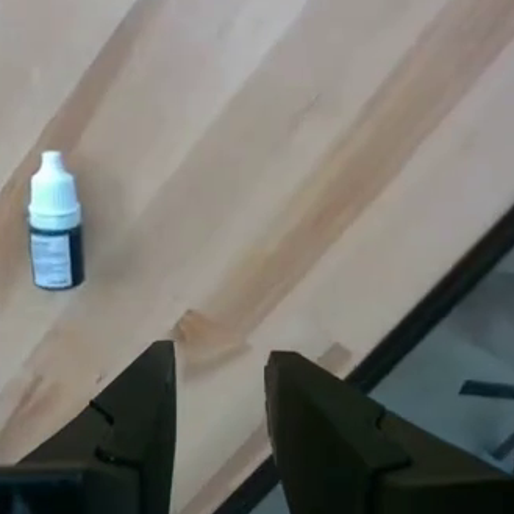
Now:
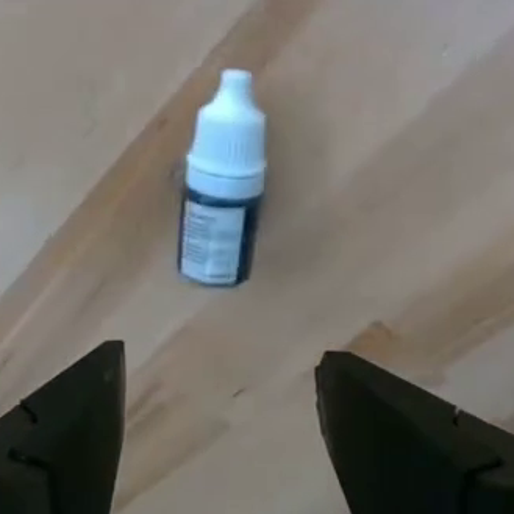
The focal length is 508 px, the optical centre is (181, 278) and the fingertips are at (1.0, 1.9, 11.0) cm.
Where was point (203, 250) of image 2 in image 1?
[46, 265]
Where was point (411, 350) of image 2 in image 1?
[220, 329]
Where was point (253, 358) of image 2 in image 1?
[106, 346]
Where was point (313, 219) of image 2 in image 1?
[128, 237]
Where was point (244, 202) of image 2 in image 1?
[68, 230]
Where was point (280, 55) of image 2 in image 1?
[82, 137]
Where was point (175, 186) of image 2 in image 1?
[26, 226]
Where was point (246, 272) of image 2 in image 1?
[80, 277]
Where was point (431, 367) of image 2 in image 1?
[238, 340]
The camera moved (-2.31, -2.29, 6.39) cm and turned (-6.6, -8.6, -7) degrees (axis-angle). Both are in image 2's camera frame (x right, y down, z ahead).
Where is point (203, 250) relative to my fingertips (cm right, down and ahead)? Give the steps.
Match in image 1: (46, 265)
Lens distortion: small
With the camera's turn undone = (46, 265) rotated by (6.6, 8.6, 7) degrees = (130, 196)
Shift in x = 130 − 203 = -73 px
Pixels from centre = 130 − 181 = -51 px
Depth = (focal length × move right − pixels from centre × move ahead) / shift = (508 × (-2.31) − (-51) × 6.39) / (-73) = (-1173.48 − (-325.89)) / (-73) = -847.59 / (-73) = 11.6 cm
Right of the camera = (x − centre x) × depth / focal length = (203 − 181) × 11.6 / 508 = 0.5 cm
Down from the camera = (y − centre y) × depth / focal length = (250 − 278) × 11.6 / 508 = -0.6 cm
Offset = (right, down, depth) − fingertips = (0.5, -0.6, 11.6) − (1.0, 1.9, 11.0) = (-0.5, -2.5, 0.6) cm
Is that point where the fingertips would close? no
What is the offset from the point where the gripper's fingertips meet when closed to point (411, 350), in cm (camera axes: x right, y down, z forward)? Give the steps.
Match in image 1: (220, 329)
Lens distortion: small
With the camera's turn undone = (220, 329) rotated by (6.6, 8.6, 7) degrees = (295, 280)
Shift in x = 295 − 411 = -116 px
Pixels from centre = 295 − 181 = 114 px
Depth = (focal length × move right − pixels from centre × move ahead) / shift = (508 × (-2.31) − 114 × 6.39) / (-116) = (-1173.48 − 728.46) / (-116) = -1901.94 / (-116) = 16.4 cm
Right of the camera = (x − centre x) × depth / focal length = (411 − 181) × 16.4 / 508 = 7.4 cm
Down from the camera = (y − centre y) × depth / focal length = (350 − 278) × 16.4 / 508 = 2.3 cm
Offset = (right, down, depth) − fingertips = (7.4, 2.3, 16.4) − (1.0, 1.9, 11.0) = (6.4, 0.4, 5.4) cm
Is that point where the fingertips would close? no
